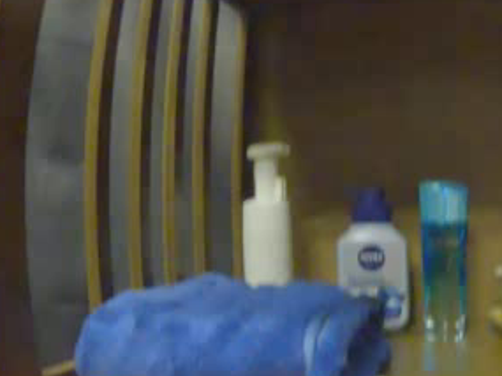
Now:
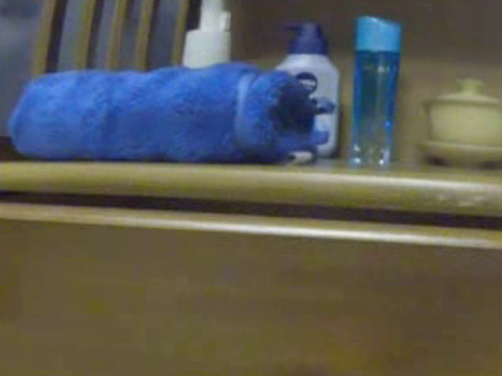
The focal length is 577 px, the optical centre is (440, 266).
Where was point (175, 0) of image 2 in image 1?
[226, 155]
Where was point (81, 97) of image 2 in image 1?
[144, 349]
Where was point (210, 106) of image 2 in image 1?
[278, 372]
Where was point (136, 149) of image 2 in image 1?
out of view
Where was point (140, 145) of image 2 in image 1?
out of view
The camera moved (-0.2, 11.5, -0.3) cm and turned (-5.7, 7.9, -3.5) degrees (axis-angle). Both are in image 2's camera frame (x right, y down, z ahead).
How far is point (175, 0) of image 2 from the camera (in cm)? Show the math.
In image 1: (226, 155)
Lens distortion: too large to triangulate
Depth ≈ 46.0 cm
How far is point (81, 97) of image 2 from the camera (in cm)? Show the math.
In image 1: (144, 349)
Lens distortion: too large to triangulate
Depth ≈ 25.4 cm
